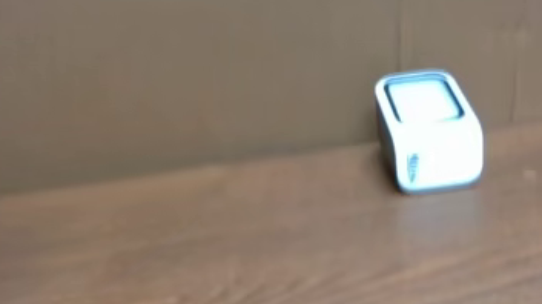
- So how far is pixel (221, 175) from pixel (237, 174), in millimetres? Return JSON.
- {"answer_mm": 20}
- Who's closer to the camera, pixel (228, 212) or pixel (237, 174)? Return JSON.
- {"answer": "pixel (228, 212)"}
- So how far away from us is pixel (228, 192) in this picture, in millimetres? Return JSON.
- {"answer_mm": 565}
- What's the camera depth reading for pixel (215, 123), in millimetres? Return JSON.
- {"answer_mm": 644}
- What's the range from the camera to pixel (306, 0), in millimetres? Return JSON.
- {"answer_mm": 584}
